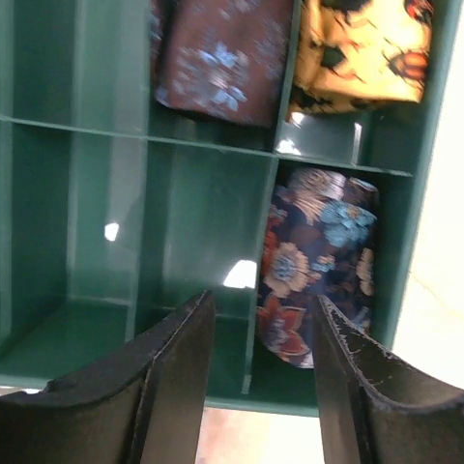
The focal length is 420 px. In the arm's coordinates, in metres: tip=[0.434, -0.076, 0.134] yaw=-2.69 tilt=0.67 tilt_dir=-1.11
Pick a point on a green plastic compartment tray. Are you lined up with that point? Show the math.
Green plastic compartment tray: pixel (68, 203)
Where the gripper would land if lowered vertically: (266, 275)
Gap right in the picture ≈ -0.121 m
Gap up in the picture ≈ 0.024 m
Picture right, in the arm's axes = (cos(yaw), sin(yaw)) = (cos(-2.69), sin(-2.69)) = (-0.900, -0.436)
Picture up, in the arm's axes = (-sin(yaw), cos(yaw)) = (0.436, -0.900)
Move = gap right × picture right + gap up × picture up = -0.121 × (-0.900, -0.436) + 0.024 × (0.436, -0.900) = (0.119, 0.031) m
Target = tip + move = (0.434, -0.076) + (0.119, 0.031) = (0.553, -0.045) m
Distance to move = √(0.119² + 0.031²) = 0.123 m
Lined up (within 0.02 m)? 0.123 ≥ 0.02, so no
